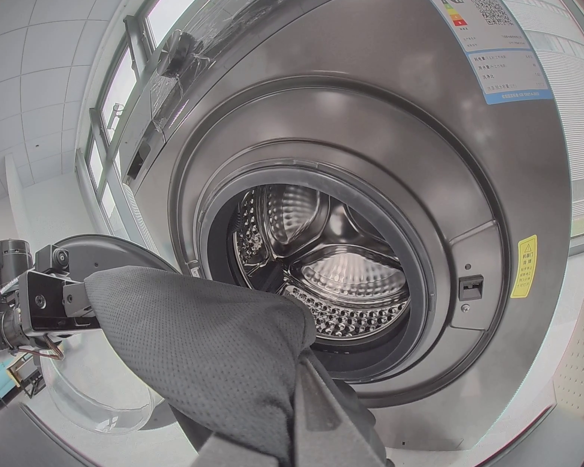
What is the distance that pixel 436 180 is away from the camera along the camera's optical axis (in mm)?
121

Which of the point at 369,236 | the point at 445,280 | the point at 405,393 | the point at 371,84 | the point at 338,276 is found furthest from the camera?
the point at 338,276

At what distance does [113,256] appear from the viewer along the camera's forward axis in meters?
0.25

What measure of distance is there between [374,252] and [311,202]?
20.0 centimetres

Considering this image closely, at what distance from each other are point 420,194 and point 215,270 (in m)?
0.30

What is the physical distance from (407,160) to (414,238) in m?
0.06

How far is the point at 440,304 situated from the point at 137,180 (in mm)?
486

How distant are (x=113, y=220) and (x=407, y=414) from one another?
12.373 ft

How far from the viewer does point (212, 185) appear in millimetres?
227

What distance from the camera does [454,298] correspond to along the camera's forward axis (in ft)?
0.45

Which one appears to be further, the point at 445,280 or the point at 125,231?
the point at 125,231

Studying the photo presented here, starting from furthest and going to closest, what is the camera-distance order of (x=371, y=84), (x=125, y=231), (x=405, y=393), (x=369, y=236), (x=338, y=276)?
(x=125, y=231)
(x=338, y=276)
(x=369, y=236)
(x=405, y=393)
(x=371, y=84)

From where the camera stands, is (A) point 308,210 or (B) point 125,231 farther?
(B) point 125,231

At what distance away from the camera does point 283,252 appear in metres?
0.59

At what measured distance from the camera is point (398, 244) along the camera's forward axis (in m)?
0.15

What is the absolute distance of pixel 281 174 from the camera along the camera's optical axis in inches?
6.80

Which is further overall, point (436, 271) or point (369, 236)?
point (369, 236)

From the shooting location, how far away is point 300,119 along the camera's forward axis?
0.15 m

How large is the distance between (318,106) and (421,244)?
0.445 feet

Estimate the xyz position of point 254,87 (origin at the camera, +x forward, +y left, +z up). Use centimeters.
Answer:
(14.9, 3.1, 13.0)

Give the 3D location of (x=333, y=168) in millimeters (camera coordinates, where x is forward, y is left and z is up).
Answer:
(153, -33, 53)

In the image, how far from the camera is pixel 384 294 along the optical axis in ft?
1.55

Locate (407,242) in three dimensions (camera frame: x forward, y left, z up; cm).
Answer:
(14.3, -9.3, -0.6)
